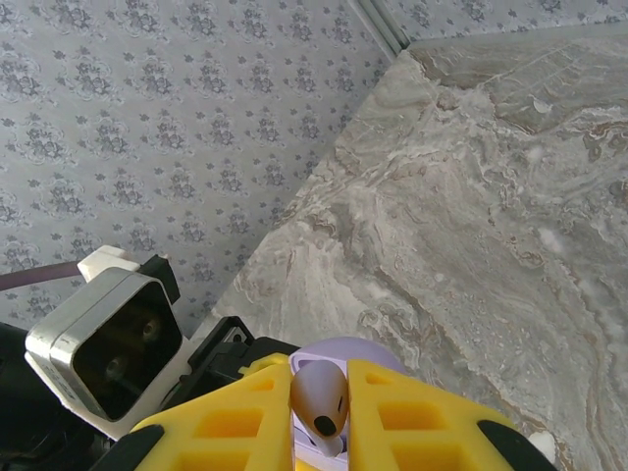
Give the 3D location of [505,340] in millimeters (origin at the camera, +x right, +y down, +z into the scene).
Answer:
(173, 96, 346)

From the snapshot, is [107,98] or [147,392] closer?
[147,392]

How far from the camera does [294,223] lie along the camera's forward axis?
66.9 centimetres

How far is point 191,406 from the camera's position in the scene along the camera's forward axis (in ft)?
0.23

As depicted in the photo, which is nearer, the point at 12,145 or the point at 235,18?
the point at 12,145

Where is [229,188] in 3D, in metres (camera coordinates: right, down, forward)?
(-0.159, -0.087, 0.707)

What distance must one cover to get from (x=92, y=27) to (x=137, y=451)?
0.64m

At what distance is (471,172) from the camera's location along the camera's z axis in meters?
0.47

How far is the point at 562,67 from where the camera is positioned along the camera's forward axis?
1.494ft

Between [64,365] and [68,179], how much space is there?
55.8cm

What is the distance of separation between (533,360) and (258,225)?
0.55 meters

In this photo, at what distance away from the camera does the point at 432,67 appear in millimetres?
630

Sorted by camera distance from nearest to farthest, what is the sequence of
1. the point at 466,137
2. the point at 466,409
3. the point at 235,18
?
the point at 466,409, the point at 466,137, the point at 235,18

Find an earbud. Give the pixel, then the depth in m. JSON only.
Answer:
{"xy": [319, 395], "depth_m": 0.081}

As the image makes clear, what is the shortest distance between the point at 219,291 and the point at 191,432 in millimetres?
731

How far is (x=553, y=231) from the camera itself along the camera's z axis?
1.202 ft

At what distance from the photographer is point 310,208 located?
0.66m

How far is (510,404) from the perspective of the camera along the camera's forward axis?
0.32m
